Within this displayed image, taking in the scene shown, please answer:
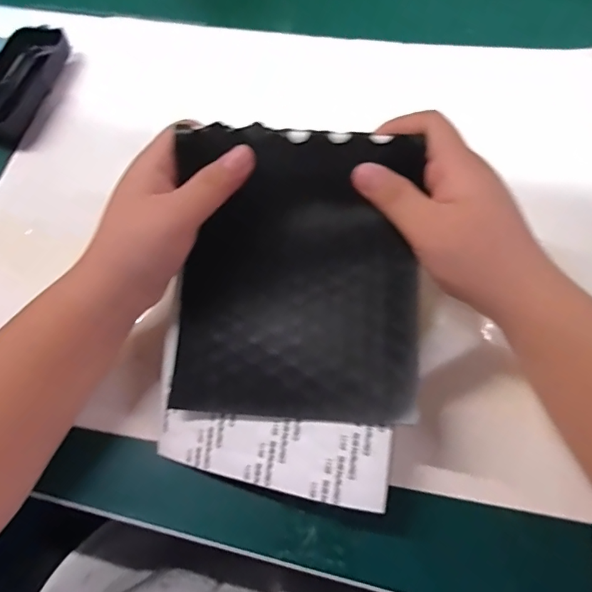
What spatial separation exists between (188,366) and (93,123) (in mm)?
253

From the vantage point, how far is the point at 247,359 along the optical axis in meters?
0.264

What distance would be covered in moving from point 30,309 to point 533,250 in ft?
0.853

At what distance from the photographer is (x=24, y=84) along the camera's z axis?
39.1 cm

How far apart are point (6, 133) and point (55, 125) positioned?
0.135ft

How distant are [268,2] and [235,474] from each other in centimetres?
59.2

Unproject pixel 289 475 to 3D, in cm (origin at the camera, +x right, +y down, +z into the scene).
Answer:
(-0.3, 9.2, 25.3)

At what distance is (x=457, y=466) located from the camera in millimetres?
272

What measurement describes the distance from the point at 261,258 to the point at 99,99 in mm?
252

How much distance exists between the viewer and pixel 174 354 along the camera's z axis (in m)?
0.274

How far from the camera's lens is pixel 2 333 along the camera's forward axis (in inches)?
10.14

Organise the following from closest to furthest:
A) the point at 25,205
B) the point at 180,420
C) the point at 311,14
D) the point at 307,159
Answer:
the point at 307,159
the point at 180,420
the point at 25,205
the point at 311,14

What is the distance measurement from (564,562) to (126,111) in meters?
0.448

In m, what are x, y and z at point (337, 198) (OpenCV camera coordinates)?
(0.023, -0.054, 0.256)

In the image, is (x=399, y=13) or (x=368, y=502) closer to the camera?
(x=368, y=502)

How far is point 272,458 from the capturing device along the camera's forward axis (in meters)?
0.258

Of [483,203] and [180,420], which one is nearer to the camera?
[483,203]

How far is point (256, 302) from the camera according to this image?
0.266m

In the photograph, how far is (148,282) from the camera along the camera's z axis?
0.258 metres

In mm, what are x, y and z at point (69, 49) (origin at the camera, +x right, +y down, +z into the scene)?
(-201, -219, 408)

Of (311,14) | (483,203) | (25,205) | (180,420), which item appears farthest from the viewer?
(311,14)

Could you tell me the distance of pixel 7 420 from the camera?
25.6 centimetres

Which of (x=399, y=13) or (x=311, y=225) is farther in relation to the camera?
(x=399, y=13)
